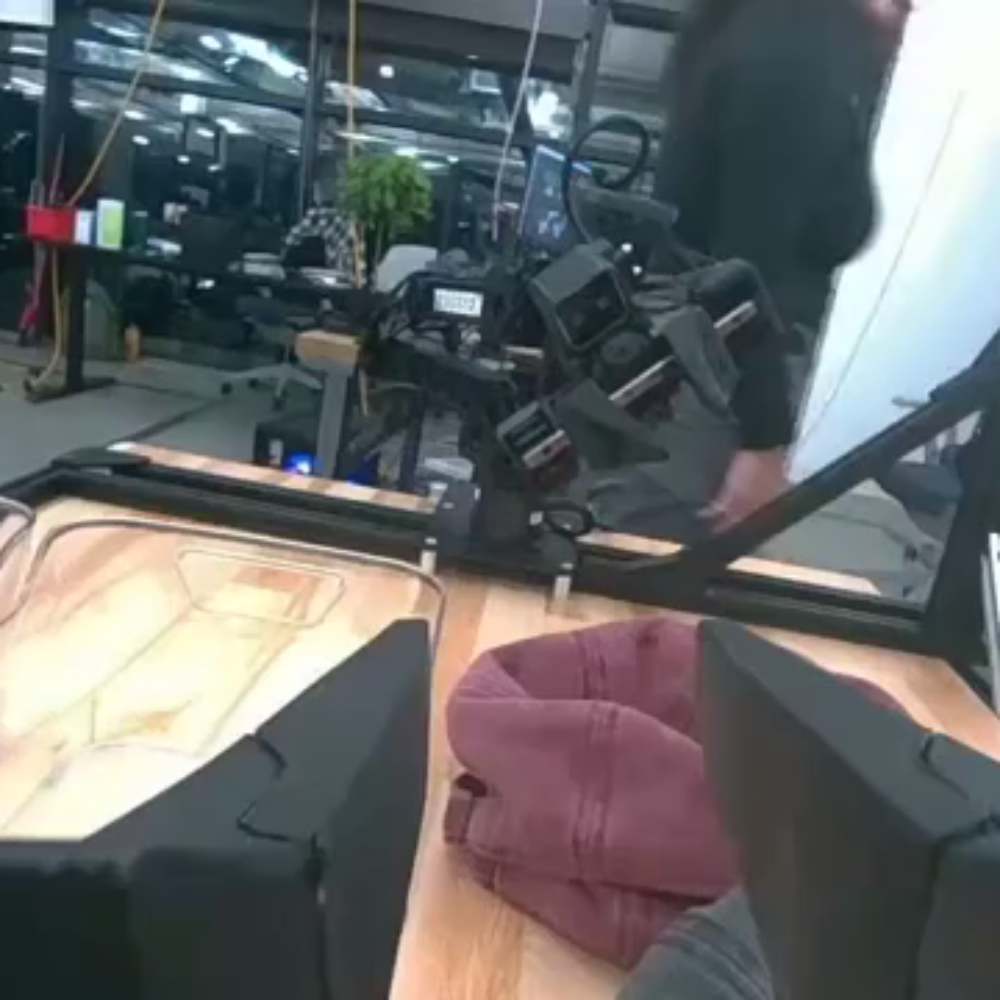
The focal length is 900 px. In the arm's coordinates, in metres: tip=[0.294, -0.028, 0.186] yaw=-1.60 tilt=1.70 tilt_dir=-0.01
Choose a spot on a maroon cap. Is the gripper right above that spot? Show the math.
Maroon cap: at (606, 765)
Spot straight below the gripper: below the image
Error right in the image ≈ 0.050 m
Error up in the image ≈ 0.206 m
Image right, in the arm's axes = (cos(yaw), sin(yaw)) = (cos(-1.60), sin(-1.60)) = (-0.029, -1.000)
Image up, in the arm's axes = (-sin(yaw), cos(yaw)) = (1.000, -0.029)
Move = error right × image right + error up × image up = 0.050 × (-0.029, -1.000) + 0.206 × (1.000, -0.029) = (0.205, -0.056) m
New position = tip + move = (0.294, -0.028) + (0.205, -0.056) = (0.499, -0.084) m
Length of the move = √(0.205² + (-0.056)²) = 0.213 m
Lined up (within 0.02 m)? 0.213 ≥ 0.02, so no
